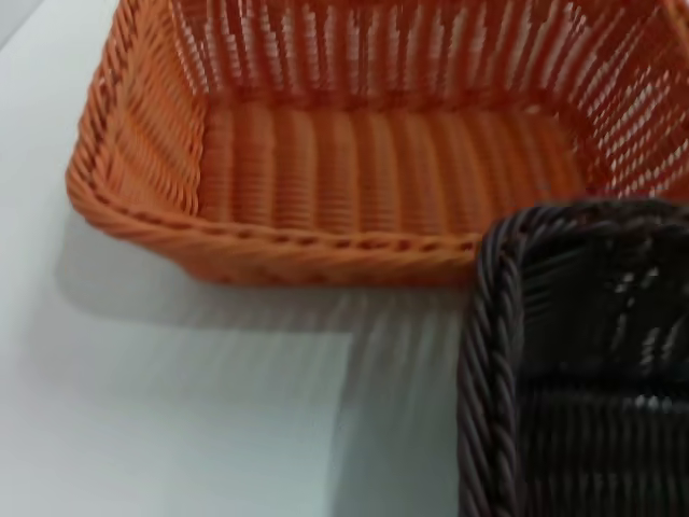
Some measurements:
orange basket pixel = (x=355, y=151)
